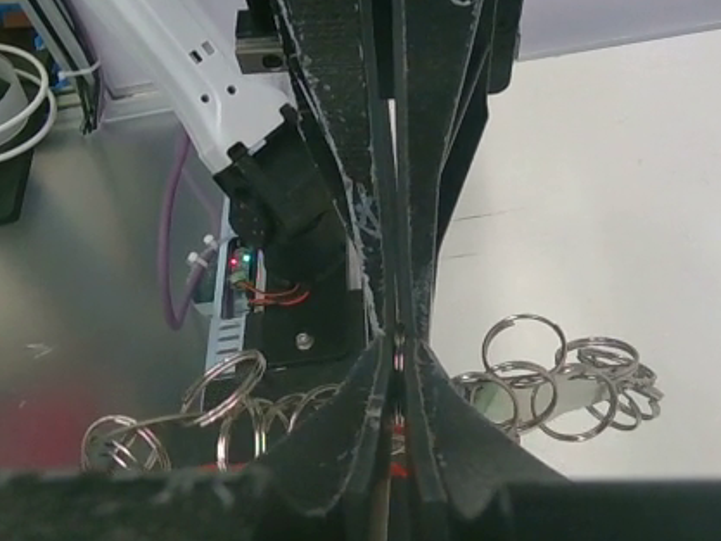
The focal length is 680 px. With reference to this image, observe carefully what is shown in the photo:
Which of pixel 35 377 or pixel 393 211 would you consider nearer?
pixel 393 211

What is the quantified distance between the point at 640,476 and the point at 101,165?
0.596m

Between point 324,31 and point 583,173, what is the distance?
49.8 centimetres

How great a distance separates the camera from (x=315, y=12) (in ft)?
0.443

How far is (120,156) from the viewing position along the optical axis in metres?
0.728

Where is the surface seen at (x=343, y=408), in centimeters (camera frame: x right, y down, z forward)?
(-0.3, 2.1, 10.4)

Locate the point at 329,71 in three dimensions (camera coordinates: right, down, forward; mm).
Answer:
(-6, -41, 139)

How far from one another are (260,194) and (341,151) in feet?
1.054

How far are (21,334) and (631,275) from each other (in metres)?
0.514

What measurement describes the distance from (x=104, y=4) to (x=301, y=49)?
13.52 inches

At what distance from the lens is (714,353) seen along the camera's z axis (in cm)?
46.0

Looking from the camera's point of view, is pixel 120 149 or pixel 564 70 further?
pixel 120 149

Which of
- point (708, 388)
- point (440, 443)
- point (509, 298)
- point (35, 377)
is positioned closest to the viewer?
point (440, 443)

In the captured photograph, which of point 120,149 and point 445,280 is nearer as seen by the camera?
point 445,280

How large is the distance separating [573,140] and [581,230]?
0.111 meters

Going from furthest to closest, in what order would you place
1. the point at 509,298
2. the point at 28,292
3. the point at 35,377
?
the point at 28,292 > the point at 35,377 > the point at 509,298

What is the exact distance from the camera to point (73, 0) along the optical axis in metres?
0.705

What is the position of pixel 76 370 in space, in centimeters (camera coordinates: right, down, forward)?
(-23.0, 8.2, 56.1)

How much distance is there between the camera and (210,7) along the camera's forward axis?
71.3cm

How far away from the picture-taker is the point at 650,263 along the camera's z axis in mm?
516

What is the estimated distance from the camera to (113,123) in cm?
76.8

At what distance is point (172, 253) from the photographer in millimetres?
625

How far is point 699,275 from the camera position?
501 millimetres
